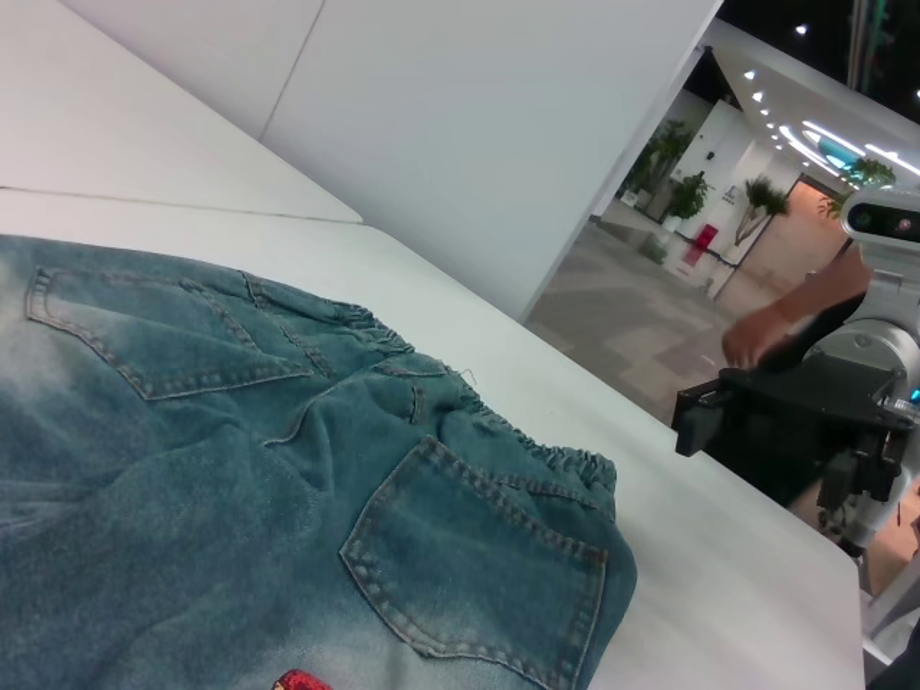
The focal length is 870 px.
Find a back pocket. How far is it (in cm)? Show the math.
Position in the image: (465, 575)
Edge pixels: (367, 506), (585, 650)
Size in the image = sqrt((585 - 367)**2 + (650 - 506)**2) = 261 px
Real size ~ 11.6 cm
Depth = focal length * real size / size in the image = 870 * 11.6 / 261 = 38.7 cm
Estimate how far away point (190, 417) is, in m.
0.404
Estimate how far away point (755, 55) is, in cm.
579.1
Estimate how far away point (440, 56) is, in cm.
93.9
